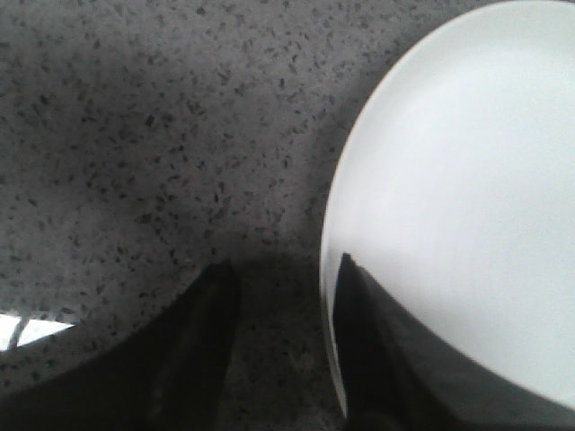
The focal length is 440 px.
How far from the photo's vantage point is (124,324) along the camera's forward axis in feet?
0.398

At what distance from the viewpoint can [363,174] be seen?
5.33 inches

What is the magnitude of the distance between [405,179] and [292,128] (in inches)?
1.65

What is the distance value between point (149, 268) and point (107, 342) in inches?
0.87

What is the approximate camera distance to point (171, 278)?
0.126m

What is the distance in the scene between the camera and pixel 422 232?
0.485ft

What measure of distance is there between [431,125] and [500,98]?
1.28 inches

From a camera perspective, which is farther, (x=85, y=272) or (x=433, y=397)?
(x=85, y=272)

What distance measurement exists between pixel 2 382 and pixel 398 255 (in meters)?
0.116

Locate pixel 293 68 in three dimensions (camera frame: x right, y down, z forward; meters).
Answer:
(0.002, -0.042, 0.144)

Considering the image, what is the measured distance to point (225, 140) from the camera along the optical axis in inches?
5.32

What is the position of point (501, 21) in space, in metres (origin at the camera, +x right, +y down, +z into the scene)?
(0.072, -0.059, 0.149)

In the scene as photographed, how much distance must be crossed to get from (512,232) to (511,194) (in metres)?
0.014

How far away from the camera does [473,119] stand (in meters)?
0.158

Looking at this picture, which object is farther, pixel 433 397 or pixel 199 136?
pixel 199 136

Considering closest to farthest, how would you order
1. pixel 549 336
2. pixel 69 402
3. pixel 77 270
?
pixel 69 402 → pixel 77 270 → pixel 549 336

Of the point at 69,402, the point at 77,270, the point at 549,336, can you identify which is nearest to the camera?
the point at 69,402

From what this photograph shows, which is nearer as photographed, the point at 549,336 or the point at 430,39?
the point at 430,39

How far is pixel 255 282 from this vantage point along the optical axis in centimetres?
13.2

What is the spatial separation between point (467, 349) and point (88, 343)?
0.383 feet

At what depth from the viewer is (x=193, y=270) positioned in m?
0.128

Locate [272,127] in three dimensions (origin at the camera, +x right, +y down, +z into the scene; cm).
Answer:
(-0.5, -2.2, 14.0)

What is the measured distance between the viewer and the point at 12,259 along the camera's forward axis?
4.55 inches
